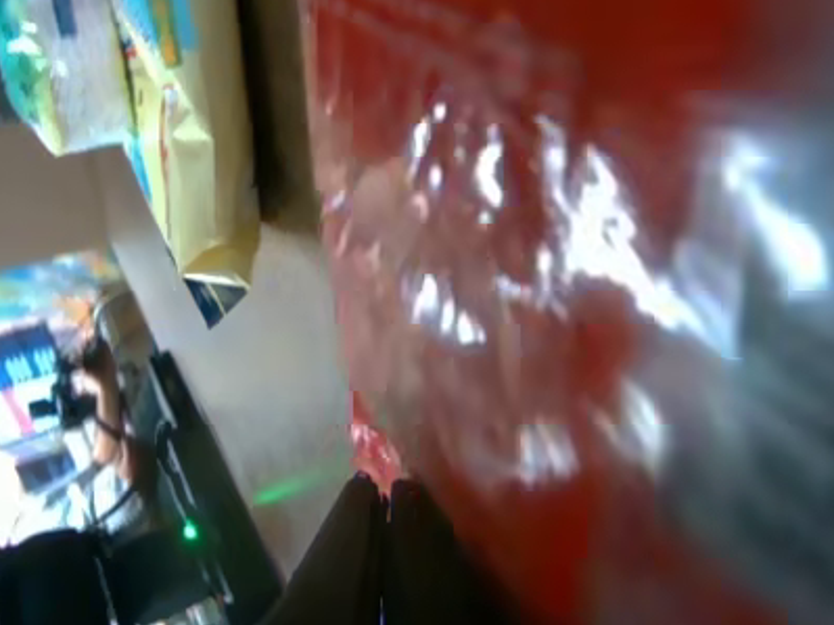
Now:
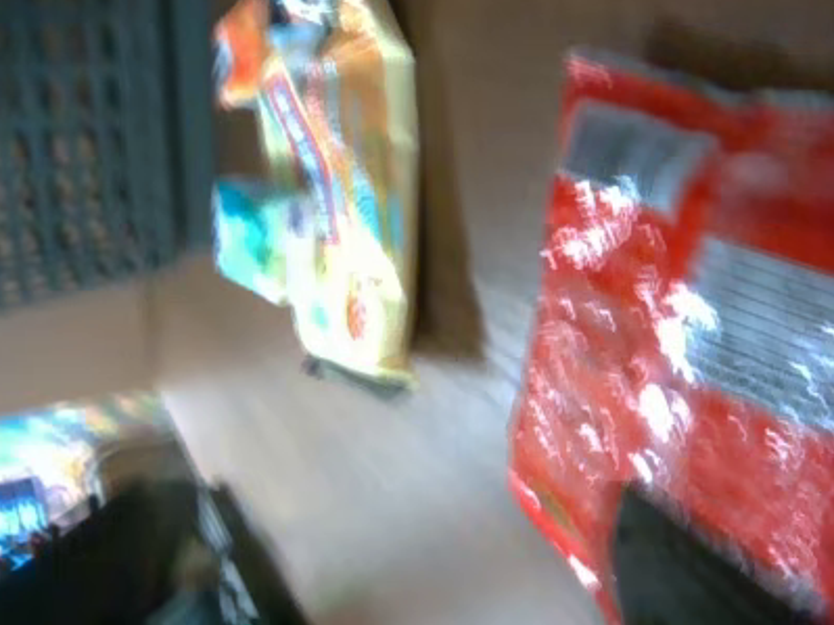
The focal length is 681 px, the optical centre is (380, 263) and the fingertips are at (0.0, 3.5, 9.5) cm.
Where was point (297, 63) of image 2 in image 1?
out of view
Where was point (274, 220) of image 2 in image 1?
[22, 18]
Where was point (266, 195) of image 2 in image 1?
out of view
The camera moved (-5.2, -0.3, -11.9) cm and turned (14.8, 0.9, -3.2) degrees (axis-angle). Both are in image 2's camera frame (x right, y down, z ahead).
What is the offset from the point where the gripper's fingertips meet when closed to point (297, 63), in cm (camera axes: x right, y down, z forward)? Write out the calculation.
Same point in image 1: out of view, so can't triangulate
Estimated depth ~ 29.2 cm
Right of the camera = (x - centre x) * depth / focal length = (297 - 380) * 29.2 / 681 = -3.6 cm
Down from the camera = (y - centre y) * depth / focal length = (63 - 263) * 29.2 / 681 = -8.6 cm
Offset = (right, down, depth) - fingertips = (-3.6, -8.6, 29.2) - (0.0, 3.5, 9.5) = (-3.6, -12.1, 19.7) cm
Would closing now pinch that exact spot? no
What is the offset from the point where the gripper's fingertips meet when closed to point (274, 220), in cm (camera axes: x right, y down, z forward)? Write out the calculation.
Same point in image 1: (22, 18)
Lens distortion: small
With the camera's turn undone = (22, 18) rotated by (-14.8, -0.9, 3.2) degrees = (39, 184)
Shift in x = 39 - 274 = -235 px
Pixels from centre = 39 - 380 = -341 px
Depth = (focal length * move right - pixels from centre * move ahead) / shift = (681 * (-5.2) - (-341) * (-11.9)) / (-235) = (-3541.2 - 4057.9) / (-235) = -7599.1 / (-235) = 32.3 cm
Right of the camera = (x - centre x) * depth / focal length = (274 - 380) * 32.3 / 681 = -5.0 cm
Down from the camera = (y - centre y) * depth / focal length = (220 - 263) * 32.3 / 681 = -2.0 cm
Offset = (right, down, depth) - fingertips = (-5.0, -2.0, 32.3) - (0.0, 3.5, 9.5) = (-5.0, -5.5, 22.8) cm
Would closing now pinch that exact spot? no
